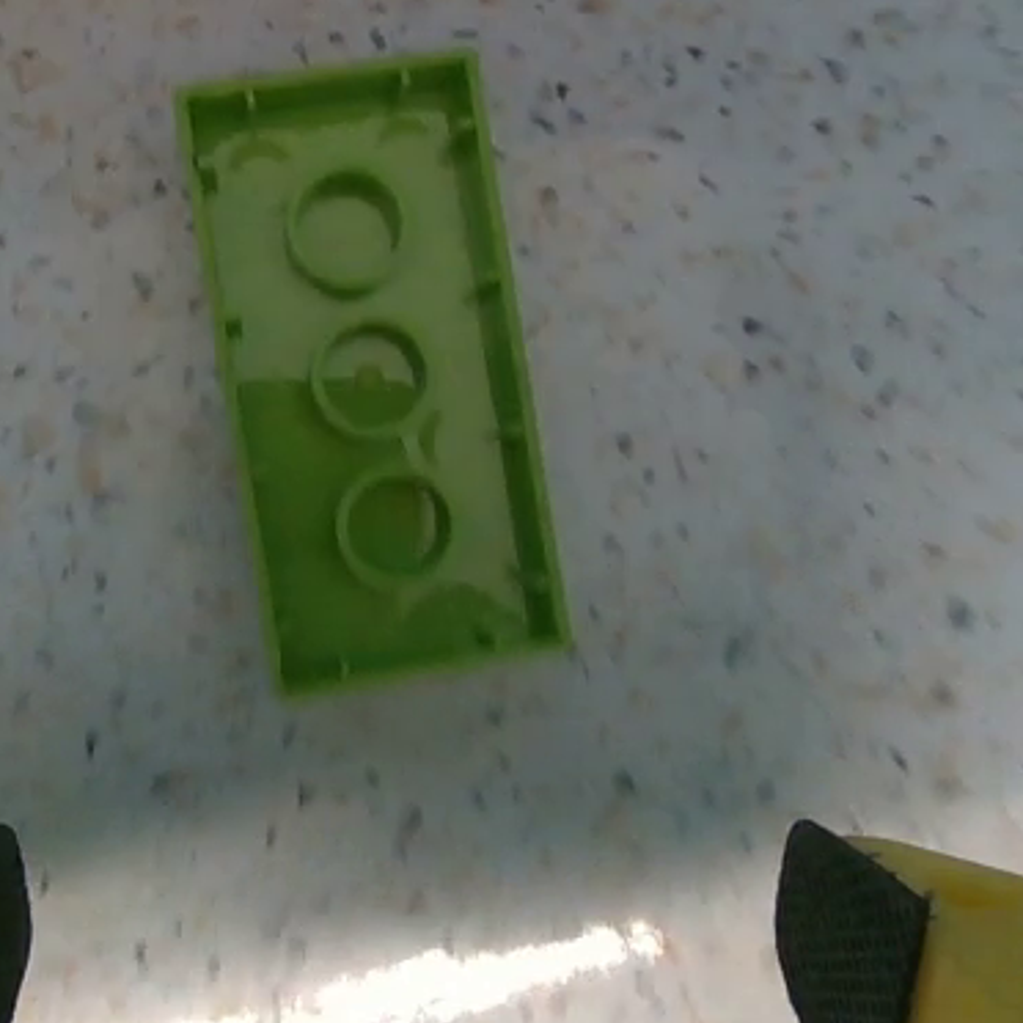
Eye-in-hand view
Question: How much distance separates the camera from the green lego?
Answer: 0.113 m

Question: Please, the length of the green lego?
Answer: 0.063 m

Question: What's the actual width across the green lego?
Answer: 0.031 m

